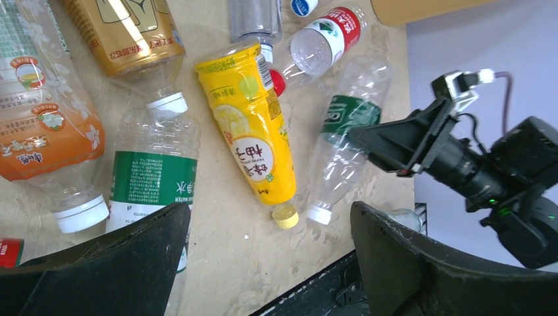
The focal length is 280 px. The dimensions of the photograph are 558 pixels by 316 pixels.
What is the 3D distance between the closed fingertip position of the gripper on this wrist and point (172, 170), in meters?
0.10

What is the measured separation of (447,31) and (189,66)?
0.66 metres

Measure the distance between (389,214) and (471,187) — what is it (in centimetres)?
18.7

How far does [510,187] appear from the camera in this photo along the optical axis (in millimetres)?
326

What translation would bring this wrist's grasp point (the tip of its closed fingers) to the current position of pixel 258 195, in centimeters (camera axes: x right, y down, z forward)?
(-2.0, 1.6, 17.8)

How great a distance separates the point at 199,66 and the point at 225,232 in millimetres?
180

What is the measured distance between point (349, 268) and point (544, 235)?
269 millimetres

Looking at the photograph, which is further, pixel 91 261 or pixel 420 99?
pixel 420 99

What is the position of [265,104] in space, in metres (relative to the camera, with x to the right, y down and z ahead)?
(-0.017, -0.054, 0.273)

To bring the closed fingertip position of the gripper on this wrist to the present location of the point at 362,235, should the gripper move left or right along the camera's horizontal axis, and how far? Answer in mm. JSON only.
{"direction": "right", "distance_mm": 43}

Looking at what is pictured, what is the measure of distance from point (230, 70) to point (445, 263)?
0.742 feet

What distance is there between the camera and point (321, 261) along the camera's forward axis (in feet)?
1.47

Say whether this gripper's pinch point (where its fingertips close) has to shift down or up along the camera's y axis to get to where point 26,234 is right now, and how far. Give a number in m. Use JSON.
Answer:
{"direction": "down", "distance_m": 0.029}

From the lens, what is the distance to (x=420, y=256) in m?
0.08

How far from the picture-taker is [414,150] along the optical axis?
13.28 inches

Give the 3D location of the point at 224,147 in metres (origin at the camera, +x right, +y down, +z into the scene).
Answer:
(-0.066, -0.016, 0.320)

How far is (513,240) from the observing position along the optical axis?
0.32 m

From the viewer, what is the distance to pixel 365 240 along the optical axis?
12.2 cm

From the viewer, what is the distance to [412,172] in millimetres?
348

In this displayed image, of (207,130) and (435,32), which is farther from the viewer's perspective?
(435,32)

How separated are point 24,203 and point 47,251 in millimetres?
40

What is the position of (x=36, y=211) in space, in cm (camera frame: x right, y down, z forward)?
(-18.2, 3.7, 20.7)

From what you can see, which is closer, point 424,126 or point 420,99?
point 424,126

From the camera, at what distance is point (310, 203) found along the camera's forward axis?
402mm

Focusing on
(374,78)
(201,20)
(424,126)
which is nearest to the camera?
(201,20)

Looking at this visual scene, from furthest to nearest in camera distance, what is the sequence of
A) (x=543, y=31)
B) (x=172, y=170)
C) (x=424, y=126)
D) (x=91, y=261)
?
(x=543, y=31) → (x=424, y=126) → (x=172, y=170) → (x=91, y=261)

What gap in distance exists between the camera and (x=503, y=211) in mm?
329
